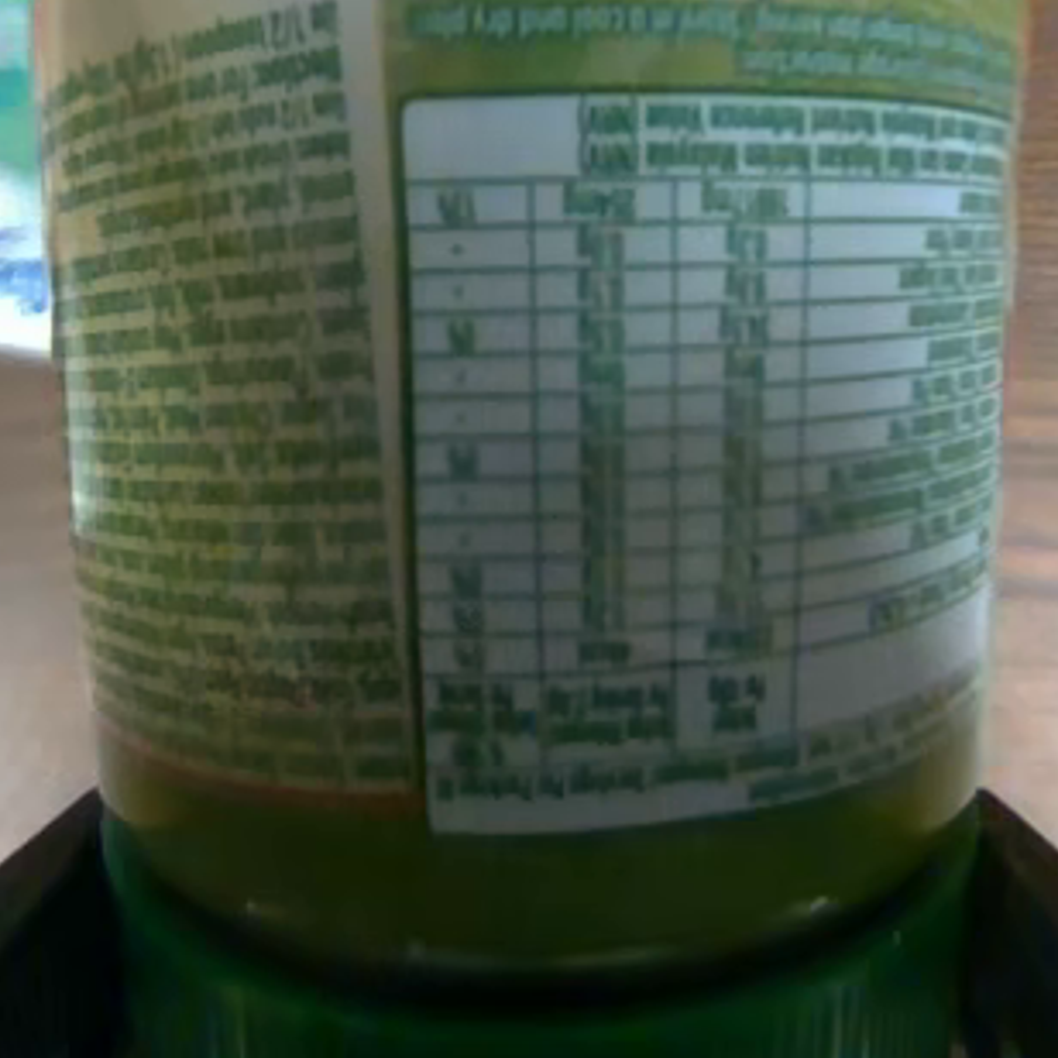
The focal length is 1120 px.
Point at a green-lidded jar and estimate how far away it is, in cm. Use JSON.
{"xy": [530, 108], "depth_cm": 5.7}
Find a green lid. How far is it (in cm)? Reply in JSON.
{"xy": [846, 1004], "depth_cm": 6.7}
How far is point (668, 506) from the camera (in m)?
0.061
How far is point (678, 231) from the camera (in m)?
0.059
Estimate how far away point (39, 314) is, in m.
0.153
